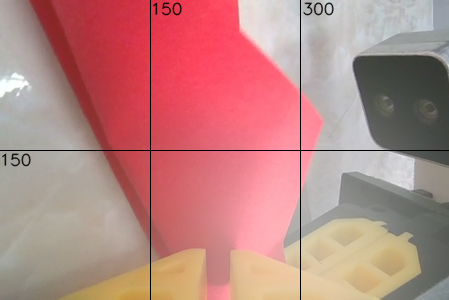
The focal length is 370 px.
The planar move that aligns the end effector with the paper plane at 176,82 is one centimetre to the left and five centimetres up.
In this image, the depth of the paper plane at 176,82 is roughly eight centimetres.
